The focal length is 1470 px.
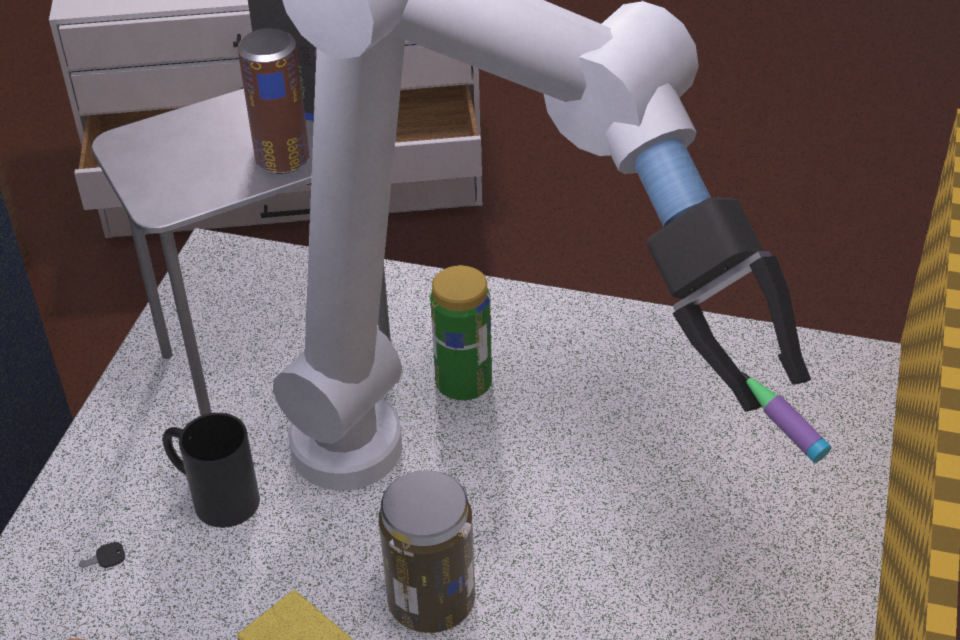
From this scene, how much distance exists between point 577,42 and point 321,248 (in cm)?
30.7

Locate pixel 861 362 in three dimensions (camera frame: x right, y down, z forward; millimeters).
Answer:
(425, 47, 1636)

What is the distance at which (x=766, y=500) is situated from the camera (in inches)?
58.90

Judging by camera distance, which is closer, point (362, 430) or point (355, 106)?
point (355, 106)

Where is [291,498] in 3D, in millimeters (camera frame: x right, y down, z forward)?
(-194, 184, 1512)

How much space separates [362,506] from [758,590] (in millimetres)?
404

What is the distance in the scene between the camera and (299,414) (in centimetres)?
147.1

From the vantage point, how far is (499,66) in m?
1.145

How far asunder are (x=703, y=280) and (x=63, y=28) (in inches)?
76.85

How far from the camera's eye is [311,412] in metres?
1.455

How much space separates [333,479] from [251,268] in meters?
0.375

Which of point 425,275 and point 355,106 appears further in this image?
point 425,275

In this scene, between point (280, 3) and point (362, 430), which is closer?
point (280, 3)

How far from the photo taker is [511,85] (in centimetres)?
350.3

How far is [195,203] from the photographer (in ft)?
4.532

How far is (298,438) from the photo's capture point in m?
1.525

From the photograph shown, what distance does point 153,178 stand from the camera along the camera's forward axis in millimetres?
1411

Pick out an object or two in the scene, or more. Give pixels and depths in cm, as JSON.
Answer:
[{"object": "can", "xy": [274, 100], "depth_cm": 134.9}]
